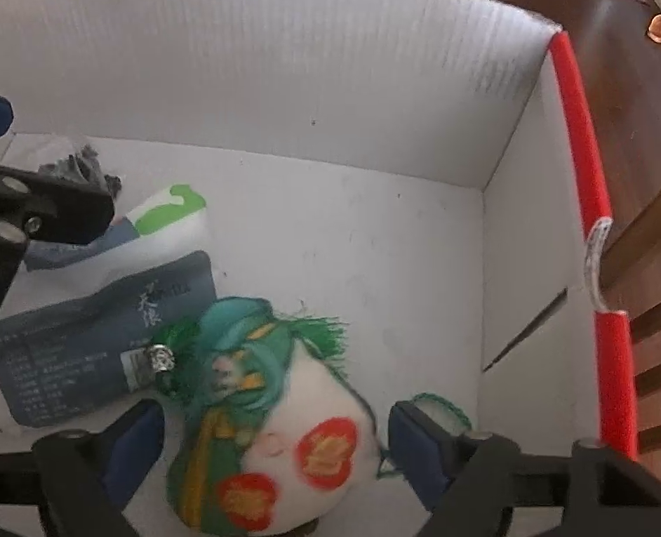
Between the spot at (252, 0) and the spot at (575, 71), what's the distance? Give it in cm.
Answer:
13.3 cm
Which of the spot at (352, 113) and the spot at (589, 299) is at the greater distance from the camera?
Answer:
The spot at (352, 113)
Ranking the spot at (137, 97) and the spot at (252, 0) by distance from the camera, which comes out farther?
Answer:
The spot at (137, 97)
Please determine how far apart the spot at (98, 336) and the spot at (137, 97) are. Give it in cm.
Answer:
13.1 cm
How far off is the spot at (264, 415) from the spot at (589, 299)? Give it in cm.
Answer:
9.3 cm
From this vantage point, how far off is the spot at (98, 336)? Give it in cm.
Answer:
17.9 cm
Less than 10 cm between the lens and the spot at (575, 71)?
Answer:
No
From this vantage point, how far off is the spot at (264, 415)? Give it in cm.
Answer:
12.0 cm
